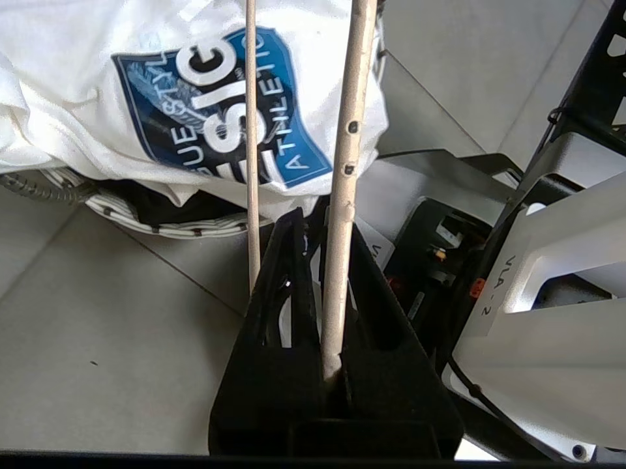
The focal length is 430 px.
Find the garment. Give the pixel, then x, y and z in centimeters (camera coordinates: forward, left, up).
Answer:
(54, 98), at (27.8, 17.8, 9.4)

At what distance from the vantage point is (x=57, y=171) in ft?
1.078

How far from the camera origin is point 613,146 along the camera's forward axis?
592 millimetres

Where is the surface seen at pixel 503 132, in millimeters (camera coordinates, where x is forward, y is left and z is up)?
(1037, -440, 239)

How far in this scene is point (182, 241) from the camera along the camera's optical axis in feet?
2.265

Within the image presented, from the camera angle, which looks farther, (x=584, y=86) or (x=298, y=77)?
(x=584, y=86)

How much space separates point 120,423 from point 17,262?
0.978ft

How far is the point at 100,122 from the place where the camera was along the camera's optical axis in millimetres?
291

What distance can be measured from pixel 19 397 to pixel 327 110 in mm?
604

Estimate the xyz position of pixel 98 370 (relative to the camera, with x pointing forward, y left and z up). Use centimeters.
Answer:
(63.4, 33.6, -21.3)

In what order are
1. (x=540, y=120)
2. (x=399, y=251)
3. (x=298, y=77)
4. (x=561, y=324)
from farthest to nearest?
(x=540, y=120)
(x=399, y=251)
(x=298, y=77)
(x=561, y=324)

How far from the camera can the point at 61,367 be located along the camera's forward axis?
610 millimetres

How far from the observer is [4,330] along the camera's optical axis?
0.577 metres

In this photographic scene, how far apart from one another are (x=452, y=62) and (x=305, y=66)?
72.4cm

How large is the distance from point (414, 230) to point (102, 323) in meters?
0.490

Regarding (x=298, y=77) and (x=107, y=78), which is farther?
(x=298, y=77)

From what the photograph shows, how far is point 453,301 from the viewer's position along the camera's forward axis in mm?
541

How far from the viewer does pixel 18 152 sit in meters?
0.261
